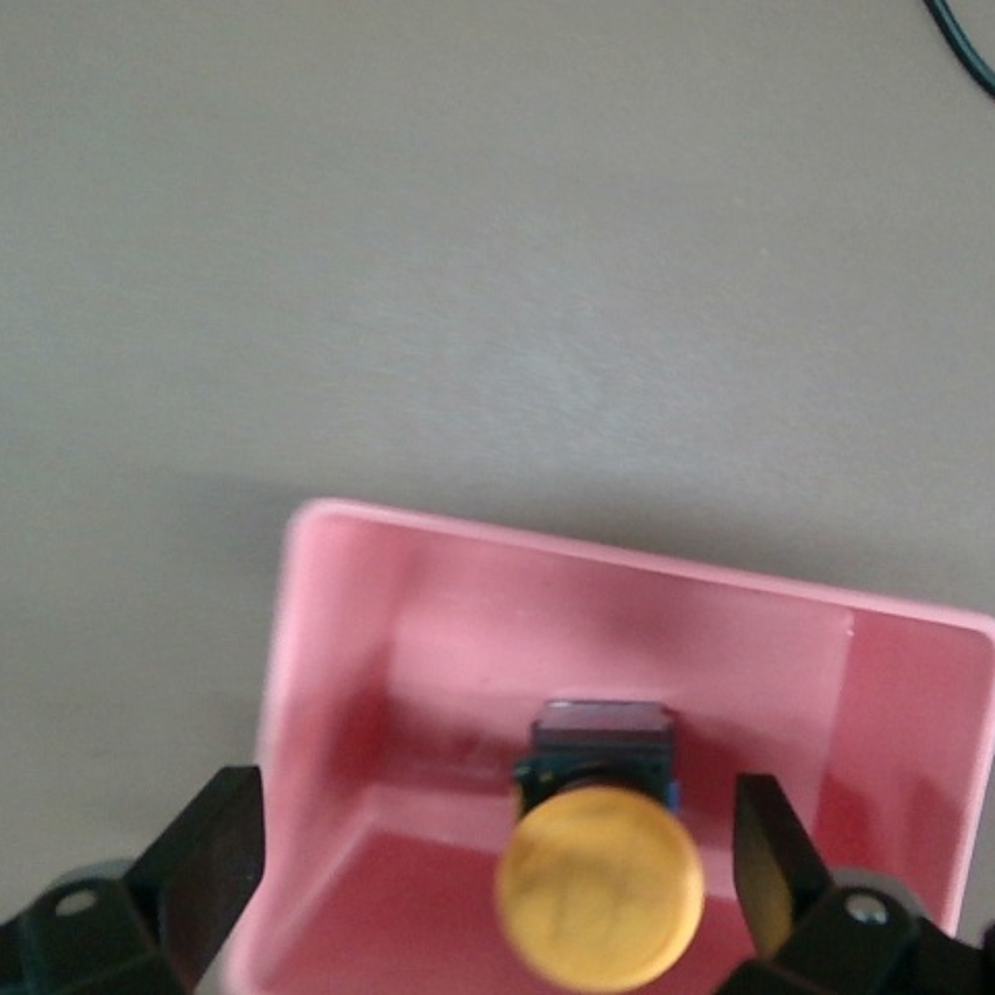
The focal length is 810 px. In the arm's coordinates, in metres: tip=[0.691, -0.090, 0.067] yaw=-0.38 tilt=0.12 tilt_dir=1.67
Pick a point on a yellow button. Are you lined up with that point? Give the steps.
Yellow button: at (600, 888)
Going straight down, the gripper lands at: (525, 727)
Error right in the image ≈ 0.019 m
Error up in the image ≈ -0.013 m
Image right, in the arm's axes = (cos(yaw), sin(yaw)) = (cos(-0.38), sin(-0.38)) = (0.929, -0.371)
Image up, in the arm's axes = (-sin(yaw), cos(yaw)) = (0.371, 0.929)
Move = error right × image right + error up × image up = 0.019 × (0.929, -0.371) + (-0.013) × (0.371, 0.929) = (0.013, -0.019) m
New position = tip + move = (0.691, -0.090) + (0.013, -0.019) = (0.704, -0.109) m
Distance to move = √(0.013² + (-0.019)²) = 0.023 m
Lined up (within 0.02 m)? 0.023 ≥ 0.02, so no
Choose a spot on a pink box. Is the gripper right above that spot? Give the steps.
Pink box: at (904, 683)
Going straight down, the gripper lands at: (525, 727)
Error right in the image ≈ 0.094 m
Error up in the image ≈ 0.014 m
Image right, in the arm's axes = (cos(yaw), sin(yaw)) = (cos(-0.38), sin(-0.38)) = (0.929, -0.371)
Image up, in the arm's axes = (-sin(yaw), cos(yaw)) = (0.371, 0.929)
Move = error right × image right + error up × image up = 0.094 × (0.929, -0.371) + 0.014 × (0.371, 0.929) = (0.093, -0.022) m
New position = tip + move = (0.691, -0.090) + (0.093, -0.022) = (0.784, -0.112) m
Distance to move = √(0.093² + (-0.022)²) = 0.096 m
Lined up (within 0.02 m)? 0.096 ≥ 0.02, so no
